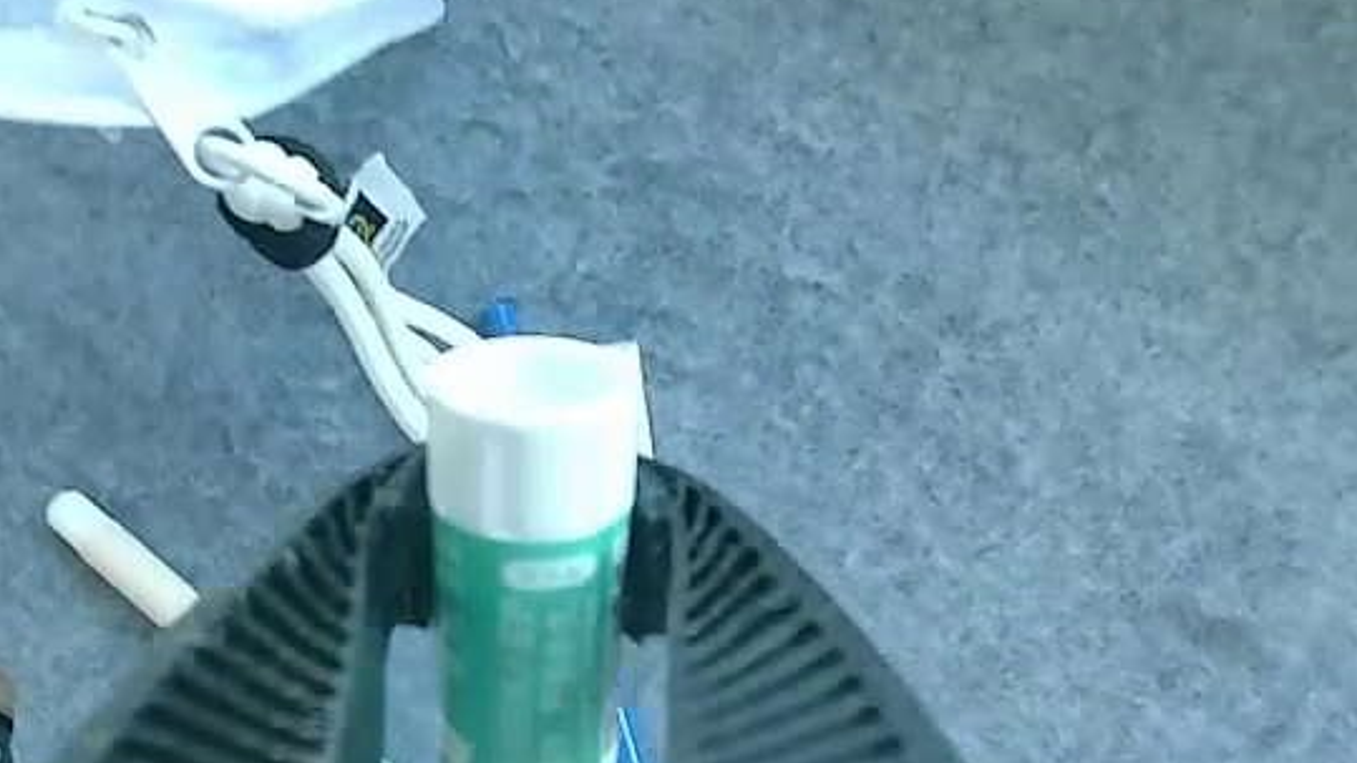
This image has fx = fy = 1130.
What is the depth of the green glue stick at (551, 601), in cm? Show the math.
Real span ≈ 1.9 cm
Edges: (436, 601), (618, 601)
Span in the image = 618 − 436 = 182 px
Distance from the camera = focal length × real span / span in the image = 1130 × 1.9 / 182 = 11.8 cm
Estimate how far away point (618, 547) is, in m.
0.117
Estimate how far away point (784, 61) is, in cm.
33.3
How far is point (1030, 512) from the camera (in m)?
0.305
